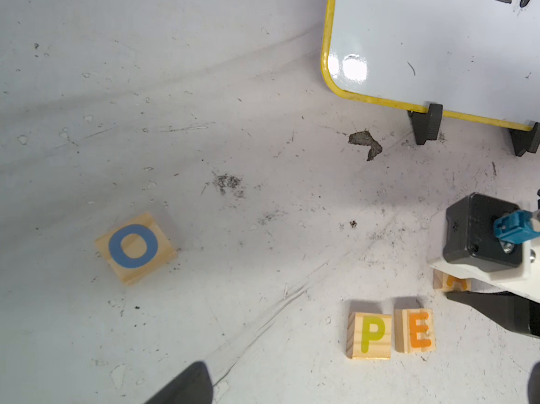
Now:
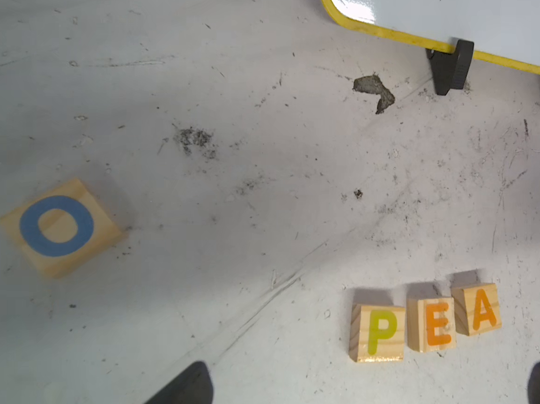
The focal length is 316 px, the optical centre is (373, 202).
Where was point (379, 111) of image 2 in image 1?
[369, 158]
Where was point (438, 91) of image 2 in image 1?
[417, 142]
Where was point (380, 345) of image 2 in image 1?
[371, 345]
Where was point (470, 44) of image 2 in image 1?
[439, 106]
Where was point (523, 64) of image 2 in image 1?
[486, 119]
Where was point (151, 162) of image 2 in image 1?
[197, 200]
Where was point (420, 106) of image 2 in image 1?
[403, 153]
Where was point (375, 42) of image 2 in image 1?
[365, 106]
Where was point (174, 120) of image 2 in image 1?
[213, 169]
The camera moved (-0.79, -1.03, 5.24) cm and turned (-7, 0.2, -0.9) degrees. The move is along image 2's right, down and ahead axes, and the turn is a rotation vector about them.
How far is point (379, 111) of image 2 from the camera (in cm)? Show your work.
In image 1: (369, 158)
Lens distortion: small, but non-square pixels can throw off triangulation
Depth by eye ≈ 22.7 cm
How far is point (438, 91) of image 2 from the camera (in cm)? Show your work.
In image 1: (417, 142)
Lens distortion: small, but non-square pixels can throw off triangulation
Depth by eye ≈ 24.9 cm
